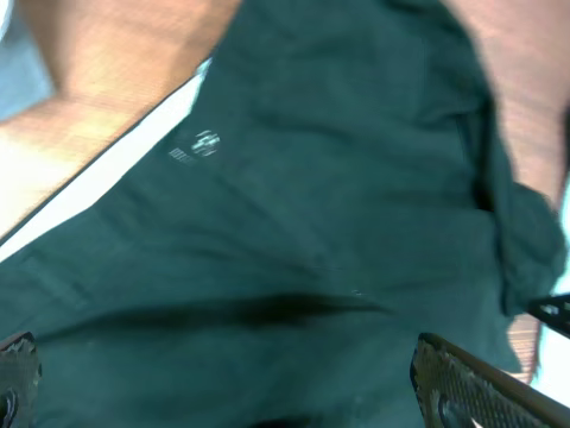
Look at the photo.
Input: Depth estimate for the dark cloth at pixel 321,227, please. Report lengths in centimetres. Answer in JSON.
Output: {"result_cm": 31.8}
Input: how far left or right do the fingers have to go to be in line with the dark cloth at pixel 321,227
Report lengths in centimetres. Answer in JSON. Count right as positive.
Output: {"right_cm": 7.7}
